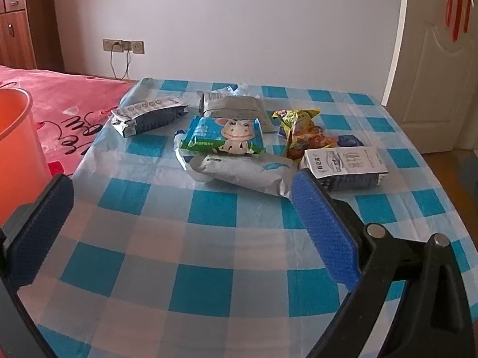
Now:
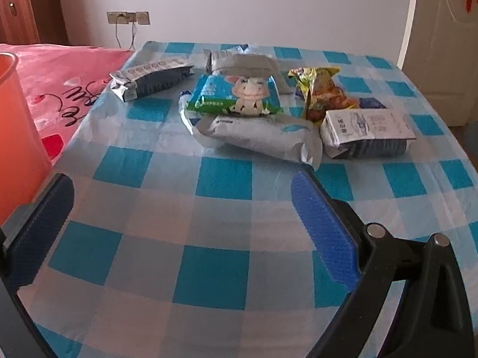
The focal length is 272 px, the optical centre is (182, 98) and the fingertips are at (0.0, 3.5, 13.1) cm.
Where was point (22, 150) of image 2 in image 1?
[35, 180]
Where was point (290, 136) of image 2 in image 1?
[271, 173]
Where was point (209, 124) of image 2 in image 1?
[200, 162]
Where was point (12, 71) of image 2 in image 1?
[28, 111]
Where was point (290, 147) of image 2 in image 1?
[270, 183]
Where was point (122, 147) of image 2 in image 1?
[123, 179]
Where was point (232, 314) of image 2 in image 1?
[219, 321]
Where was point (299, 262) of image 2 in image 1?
[276, 279]
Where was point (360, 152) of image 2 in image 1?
[334, 185]
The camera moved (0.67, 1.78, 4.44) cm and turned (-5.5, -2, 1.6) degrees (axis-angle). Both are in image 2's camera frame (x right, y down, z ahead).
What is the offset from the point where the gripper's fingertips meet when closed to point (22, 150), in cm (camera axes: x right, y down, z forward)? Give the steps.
In image 1: (35, 180)
Lens distortion: large, but it mostly cancels out here
With the camera's turn undone = (35, 180) rotated by (5.5, 2, -1.6) degrees = (52, 155)
Disparity in x = 52 - 22 = 30 px
Pixels from centre = 52 - 182 = -130 px
Depth = (focal length × move right - pixels from centre × move ahead) / disparity = (272 × 0.67 - (-130) × 4.44) / 30 = (182.24 - (-577.2)) / 30 = 759.44 / 30 = 25.3 cm
Right of the camera ≈ -17.2 cm
Down from the camera ≈ 5.6 cm
From the fingertips = (right, down, depth) - fingertips = (-17.2, 5.6, 25.3) - (0.0, 3.5, 13.1) = (-17.2, 2.1, 12.2) cm
Between the fingers? no
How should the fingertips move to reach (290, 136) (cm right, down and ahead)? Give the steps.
In image 1: (271, 173)
Lens distortion: small
With the camera's turn undone = (271, 173) rotated by (5.5, 2, -1.6) degrees = (281, 144)
Disparity in x = 281 - 290 = -9 px, too small to triangulate
Depth ≈ 26.7 cm
Right of the camera ≈ 11.4 cm
Down from the camera ≈ 4.0 cm
From the fingertips = (right, down, depth) - fingertips = (11.4, 4.0, 26.7) - (0.0, 3.5, 13.1) = (11.4, 0.5, 13.6) cm
Between the fingers? no
